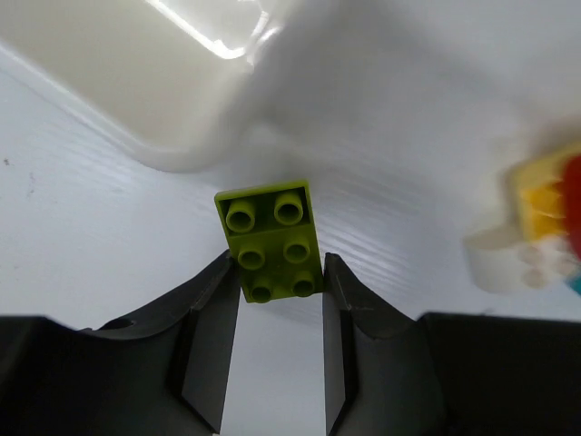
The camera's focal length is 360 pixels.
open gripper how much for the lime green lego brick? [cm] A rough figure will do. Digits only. 3
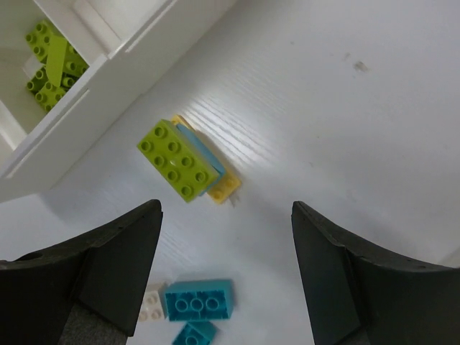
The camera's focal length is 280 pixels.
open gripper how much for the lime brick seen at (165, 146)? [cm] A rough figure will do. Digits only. 3
